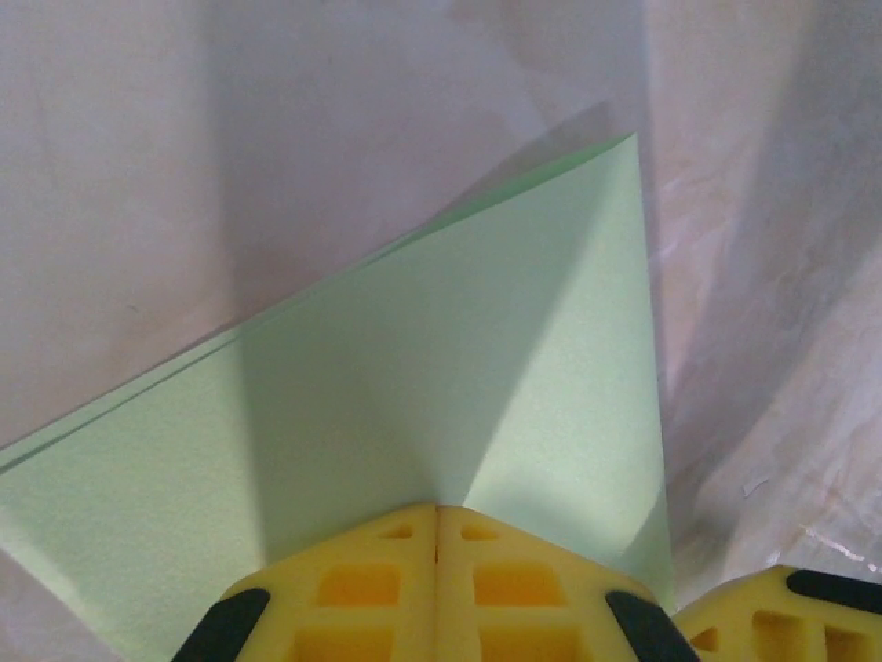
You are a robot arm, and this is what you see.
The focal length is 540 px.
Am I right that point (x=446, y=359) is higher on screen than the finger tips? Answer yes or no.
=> Yes
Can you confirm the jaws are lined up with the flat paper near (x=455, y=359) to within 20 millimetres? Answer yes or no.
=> No
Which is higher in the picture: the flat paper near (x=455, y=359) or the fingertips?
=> The flat paper near (x=455, y=359)
